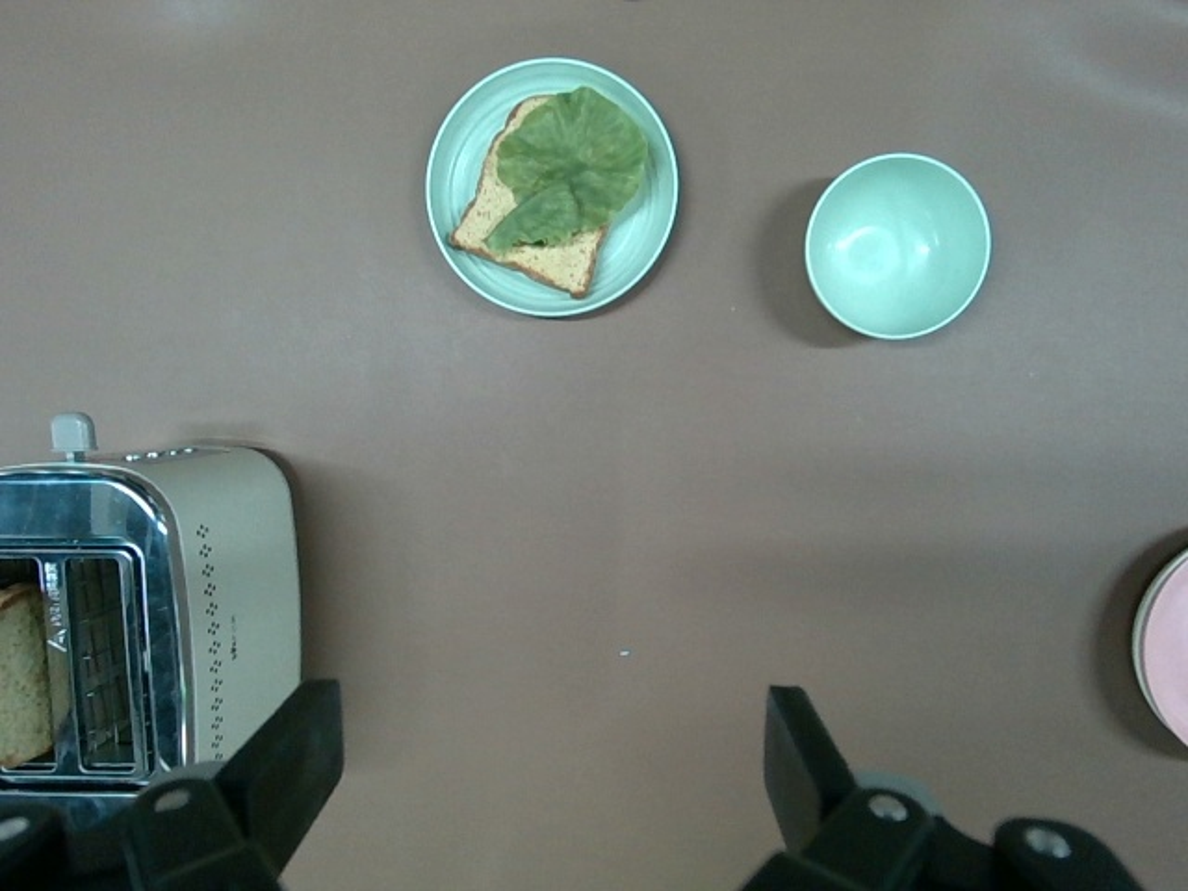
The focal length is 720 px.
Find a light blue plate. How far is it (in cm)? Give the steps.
Position in the image: (637, 236)
Edge pixels: (461, 277), (642, 96)
Size in pixels = √((642 - 461)² + (277 - 96)²) = 256 px
Actual size ≈ 20.1 cm
Distance = focal length × actual size / size in pixels = 720 × 20.1 / 256 = 56.5 cm
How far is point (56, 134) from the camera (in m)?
0.59
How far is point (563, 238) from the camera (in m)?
0.56
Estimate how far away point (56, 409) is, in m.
0.61
